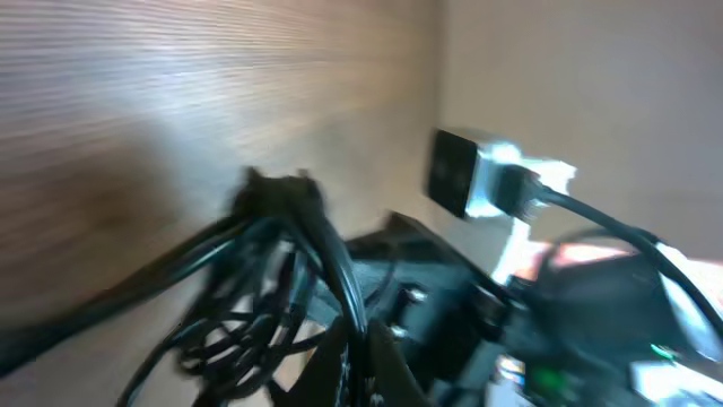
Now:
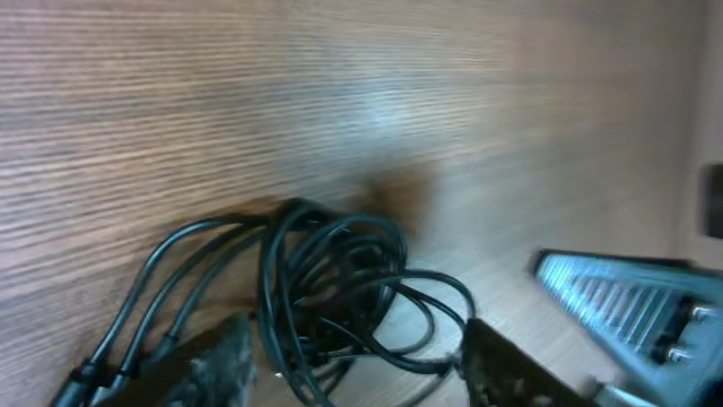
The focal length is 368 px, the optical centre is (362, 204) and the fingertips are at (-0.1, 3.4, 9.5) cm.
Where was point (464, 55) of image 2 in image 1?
[282, 34]
